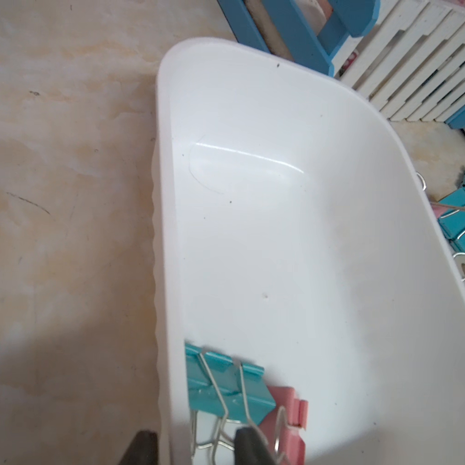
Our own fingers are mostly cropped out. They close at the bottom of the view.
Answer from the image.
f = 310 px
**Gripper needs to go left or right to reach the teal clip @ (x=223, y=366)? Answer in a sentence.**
With respect to the fingers, the teal clip @ (x=223, y=366) is located on the right.

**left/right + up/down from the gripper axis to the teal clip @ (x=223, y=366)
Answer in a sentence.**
The in-plane displacement from the gripper axis to the teal clip @ (x=223, y=366) amounts to 17 mm right and 23 mm down.

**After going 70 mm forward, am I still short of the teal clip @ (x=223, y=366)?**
No.

